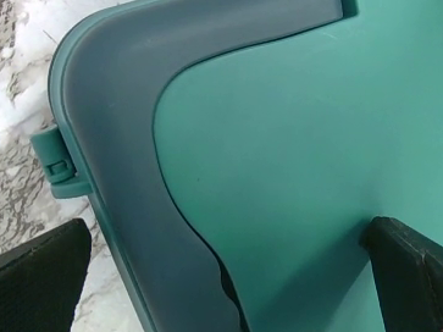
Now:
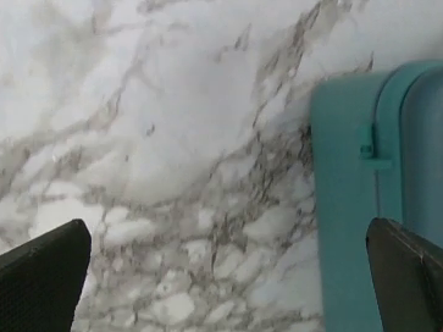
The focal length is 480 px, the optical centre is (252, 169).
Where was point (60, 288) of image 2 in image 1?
on the gripper
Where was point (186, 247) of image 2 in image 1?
out of view
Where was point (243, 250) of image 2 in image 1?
hidden
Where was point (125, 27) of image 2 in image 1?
out of view
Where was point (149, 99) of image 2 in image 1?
out of view
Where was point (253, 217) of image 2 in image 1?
hidden
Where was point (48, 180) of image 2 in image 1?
out of view
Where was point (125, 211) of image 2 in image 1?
out of view
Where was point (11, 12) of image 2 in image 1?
out of view
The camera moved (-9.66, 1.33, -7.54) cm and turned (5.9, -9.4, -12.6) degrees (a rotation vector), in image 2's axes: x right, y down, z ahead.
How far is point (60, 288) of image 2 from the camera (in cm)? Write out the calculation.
In image 1: it moves with the camera, so can't triangulate
Estimated depth ≈ 12.2 cm
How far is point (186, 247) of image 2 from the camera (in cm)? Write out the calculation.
In image 1: out of view, so can't triangulate
Estimated depth ≈ 34.2 cm
